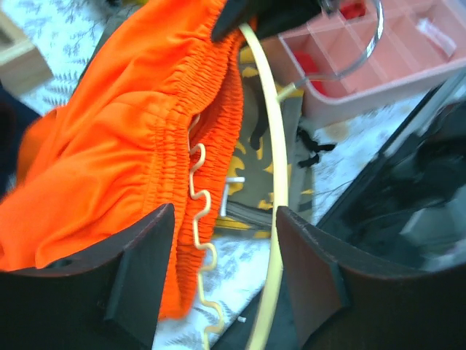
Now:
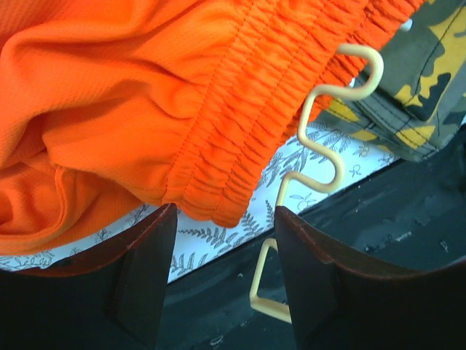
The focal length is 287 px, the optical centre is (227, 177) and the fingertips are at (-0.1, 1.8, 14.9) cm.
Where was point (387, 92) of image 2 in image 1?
[253, 207]
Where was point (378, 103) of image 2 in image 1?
[251, 213]
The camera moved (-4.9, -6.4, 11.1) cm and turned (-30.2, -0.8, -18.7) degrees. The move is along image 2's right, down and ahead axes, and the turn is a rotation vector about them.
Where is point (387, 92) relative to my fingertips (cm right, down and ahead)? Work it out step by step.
Match in image 1: (253, 207)
Lens distortion: small
Corrected for the turn = (253, 207) rotated by (30.2, 0.8, 18.7) degrees = (274, 59)
Shift in x = 274 − 387 = -113 px
Pixels from centre = 274 − 227 = 47 px
Depth = (focal length × move right − pixels from centre × move ahead) ÷ shift = (287 × (-4.9) − 47 × 11.1) ÷ (-113) = (-1406.3 − 521.7) ÷ (-113) = -1928 ÷ (-113) = 17.1 cm
Right of the camera ≈ 9.7 cm
Down from the camera ≈ -5.1 cm
From the fingertips = (right, down, depth) − fingertips = (9.7, -5.1, 17.1) − (-0.1, 1.8, 14.9) = (9.8, -6.9, 2.2) cm
Would closing now pinch that exact spot? no
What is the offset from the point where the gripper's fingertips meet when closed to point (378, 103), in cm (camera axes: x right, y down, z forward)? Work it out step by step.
Match in image 1: (251, 213)
Lens distortion: small
Corrected for the turn = (251, 213) rotated by (30.2, 0.8, 18.7) degrees = (269, 65)
Shift in x = 269 − 378 = -109 px
Pixels from centre = 269 − 227 = 42 px
Depth = (focal length × move right − pixels from centre × move ahead) ÷ shift = (287 × (-4.9) − 42 × 11.1) ÷ (-109) = (-1406.3 − 466.2) ÷ (-109) = -1872.5 ÷ (-109) = 17.2 cm
Right of the camera ≈ 9.2 cm
Down from the camera ≈ -4.5 cm
From the fingertips = (right, down, depth) − fingertips = (9.2, -4.5, 17.2) − (-0.1, 1.8, 14.9) = (9.3, -6.3, 2.3) cm
Would closing now pinch that exact spot? no
